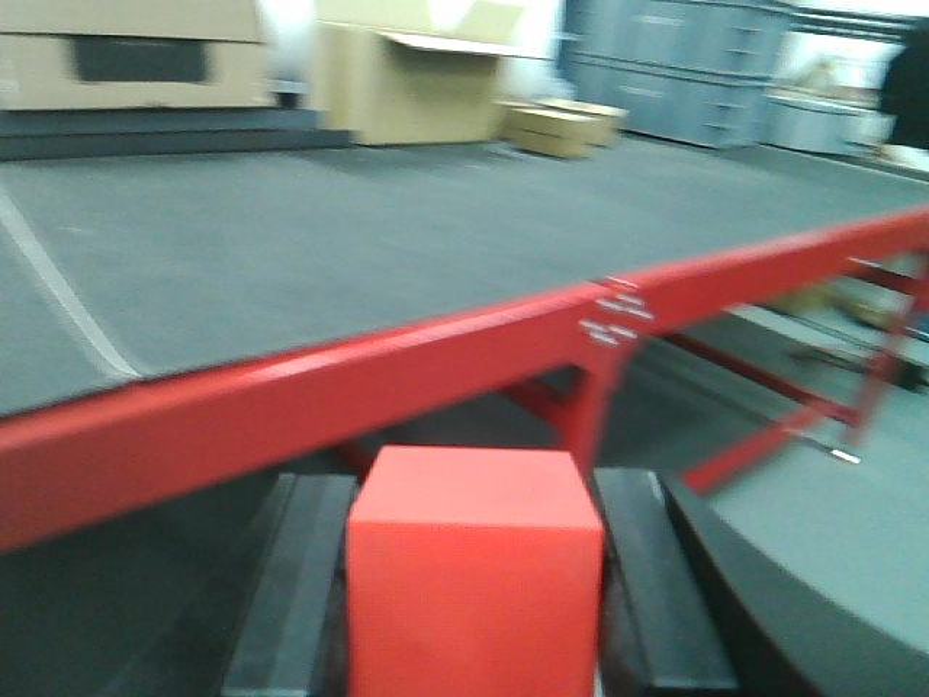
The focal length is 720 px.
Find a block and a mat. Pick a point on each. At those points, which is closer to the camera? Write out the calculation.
Block: at (476, 574), depth ≈ 9.5 cm
Mat: at (363, 231), depth ≈ 107.4 cm
Depths: 9.5 < 107.4
Closer to the camera: block
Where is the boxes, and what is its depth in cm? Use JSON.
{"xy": [420, 87], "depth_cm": 163.9}
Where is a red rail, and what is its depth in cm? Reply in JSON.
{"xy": [291, 400], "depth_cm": 68.9}
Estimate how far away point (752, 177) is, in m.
1.76
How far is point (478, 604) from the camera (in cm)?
9.6
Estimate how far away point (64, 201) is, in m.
1.06
